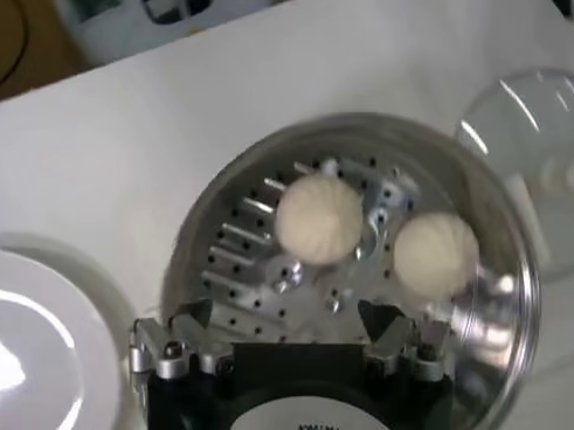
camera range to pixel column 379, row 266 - 37 cm
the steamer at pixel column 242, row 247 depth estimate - 34 cm
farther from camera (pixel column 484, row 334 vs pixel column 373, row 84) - pixel column 373, row 84
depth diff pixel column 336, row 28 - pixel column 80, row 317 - 7 cm
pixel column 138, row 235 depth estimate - 46 cm
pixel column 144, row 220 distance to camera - 46 cm
